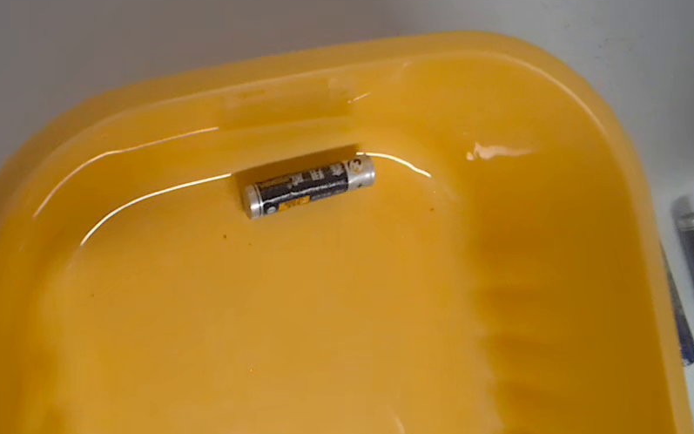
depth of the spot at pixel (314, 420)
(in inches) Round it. 7 inches
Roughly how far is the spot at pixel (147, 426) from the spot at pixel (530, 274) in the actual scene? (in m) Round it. 0.13 meters
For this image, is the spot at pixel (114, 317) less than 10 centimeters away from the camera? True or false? false
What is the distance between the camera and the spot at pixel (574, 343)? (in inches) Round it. 7 inches
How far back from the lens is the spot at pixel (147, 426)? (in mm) 169 millimeters
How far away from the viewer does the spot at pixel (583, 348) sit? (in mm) 180 millimeters
